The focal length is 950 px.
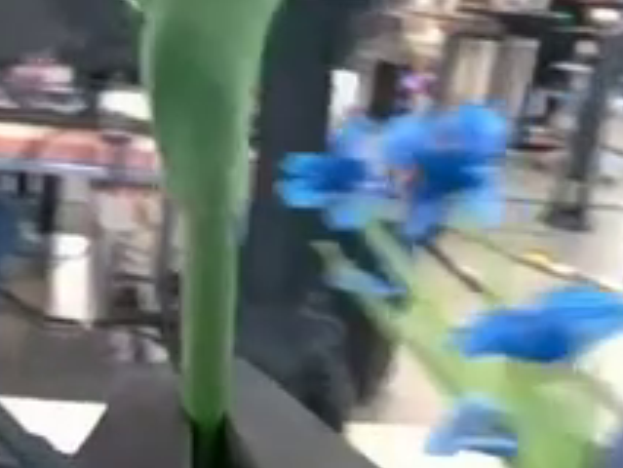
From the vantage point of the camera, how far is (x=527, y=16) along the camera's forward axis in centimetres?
452.7

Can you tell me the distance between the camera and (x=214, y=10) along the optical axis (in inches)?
3.25

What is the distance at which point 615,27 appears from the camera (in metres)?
4.54

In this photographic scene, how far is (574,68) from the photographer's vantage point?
457.9 centimetres

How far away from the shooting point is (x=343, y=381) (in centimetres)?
59.2

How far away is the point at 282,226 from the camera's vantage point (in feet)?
1.80

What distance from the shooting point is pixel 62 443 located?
26.97 inches

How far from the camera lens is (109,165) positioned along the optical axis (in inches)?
72.79

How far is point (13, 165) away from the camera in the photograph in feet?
5.93
